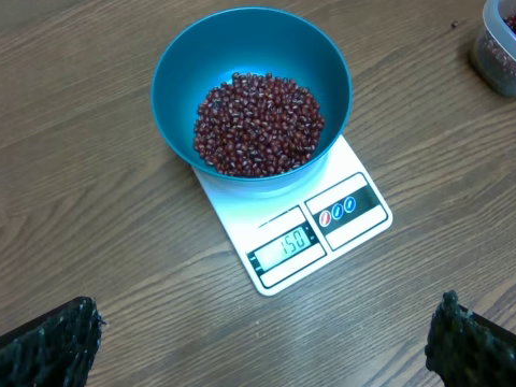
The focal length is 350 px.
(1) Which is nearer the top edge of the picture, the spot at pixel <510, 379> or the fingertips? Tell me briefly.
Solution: The fingertips are closer to the top edge than the spot at pixel <510, 379>.
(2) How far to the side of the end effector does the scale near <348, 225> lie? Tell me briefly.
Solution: About 77 millimetres right, I think.
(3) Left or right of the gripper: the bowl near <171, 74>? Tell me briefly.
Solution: Left, as far as I can tell.
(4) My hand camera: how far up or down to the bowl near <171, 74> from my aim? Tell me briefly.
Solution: Looks like 31 millimetres up.
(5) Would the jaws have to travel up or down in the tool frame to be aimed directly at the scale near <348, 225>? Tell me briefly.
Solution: The gripper should go down.
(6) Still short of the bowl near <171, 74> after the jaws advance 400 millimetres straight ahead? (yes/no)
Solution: no
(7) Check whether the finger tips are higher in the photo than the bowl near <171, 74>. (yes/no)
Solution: No.
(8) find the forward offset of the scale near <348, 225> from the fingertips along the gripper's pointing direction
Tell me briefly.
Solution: Around 224 millimetres forward.
